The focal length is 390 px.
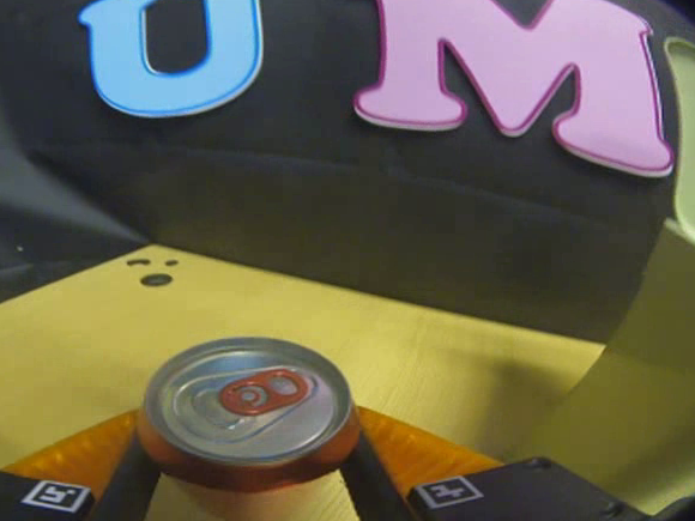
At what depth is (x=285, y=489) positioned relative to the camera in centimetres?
8.8

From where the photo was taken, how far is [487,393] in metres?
0.424

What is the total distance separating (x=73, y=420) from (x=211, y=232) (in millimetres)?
424

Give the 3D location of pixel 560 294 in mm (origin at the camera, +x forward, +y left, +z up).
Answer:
(506, -328, -51)

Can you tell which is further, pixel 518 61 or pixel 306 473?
pixel 518 61

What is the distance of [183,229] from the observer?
24.80 inches

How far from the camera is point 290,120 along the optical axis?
452 mm

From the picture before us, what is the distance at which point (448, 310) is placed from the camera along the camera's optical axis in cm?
60.1

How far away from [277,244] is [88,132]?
1.281ft

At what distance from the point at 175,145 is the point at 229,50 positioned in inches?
7.59

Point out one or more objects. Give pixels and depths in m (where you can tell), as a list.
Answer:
- pale green bin (676,364)
- red pop can (251,404): 0.101 m

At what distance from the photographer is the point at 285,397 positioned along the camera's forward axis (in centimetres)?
10.5

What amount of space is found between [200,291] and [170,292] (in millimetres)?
49

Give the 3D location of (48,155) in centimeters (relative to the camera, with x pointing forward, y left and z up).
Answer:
(49.8, 51.9, 23.0)

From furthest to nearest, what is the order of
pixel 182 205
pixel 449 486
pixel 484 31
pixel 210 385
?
pixel 182 205
pixel 484 31
pixel 210 385
pixel 449 486

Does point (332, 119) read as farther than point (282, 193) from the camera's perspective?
No

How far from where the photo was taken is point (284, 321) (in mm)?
519

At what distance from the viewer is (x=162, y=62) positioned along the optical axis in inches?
16.01
